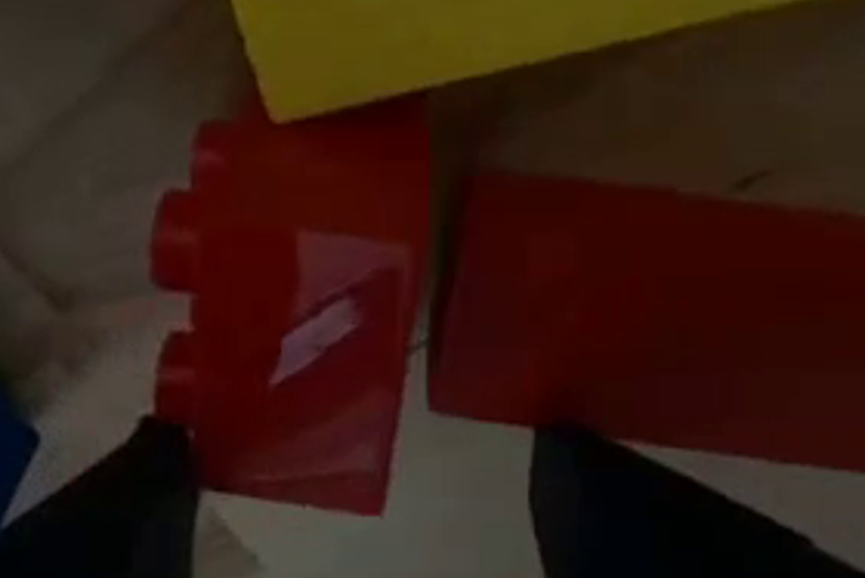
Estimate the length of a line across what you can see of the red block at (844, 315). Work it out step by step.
Real span ≈ 2.6 cm
Endpoints: (824, 464), (858, 219)
Span in the image = sqrt((858 - 824)^2 + (464 - 219)^2) = 247 px
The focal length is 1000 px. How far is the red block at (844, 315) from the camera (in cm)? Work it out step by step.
Distance from the camera = focal length * real span / span in the image = 1000 * 2.6 / 247 = 10.5 cm
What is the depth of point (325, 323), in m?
0.092
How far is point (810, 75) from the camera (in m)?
0.098
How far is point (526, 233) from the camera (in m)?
0.102
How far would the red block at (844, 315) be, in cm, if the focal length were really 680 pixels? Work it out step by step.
Distance from the camera = focal length * real span / span in the image = 680 * 2.6 / 247 = 7.2 cm
